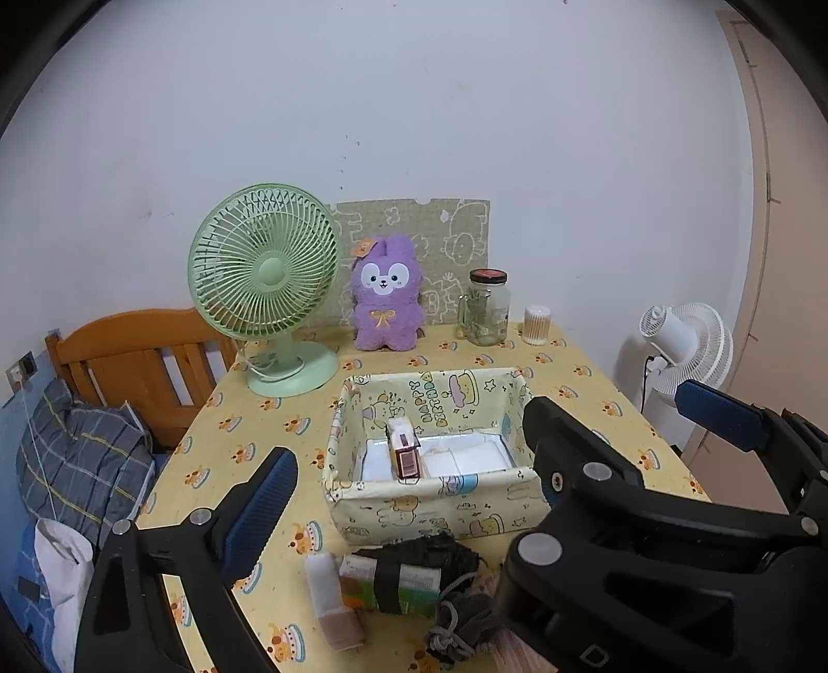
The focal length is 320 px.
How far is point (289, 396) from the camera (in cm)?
48.6
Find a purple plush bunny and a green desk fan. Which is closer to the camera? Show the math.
Purple plush bunny: at (386, 279), depth ≈ 57.8 cm
Green desk fan: at (263, 255), depth ≈ 34.4 cm
Comparison: 34.4 < 57.8
Closer to the camera: green desk fan
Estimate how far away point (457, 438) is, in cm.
37.3
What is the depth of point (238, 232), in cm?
32.7
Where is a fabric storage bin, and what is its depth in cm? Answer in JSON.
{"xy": [464, 400], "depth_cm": 36.2}
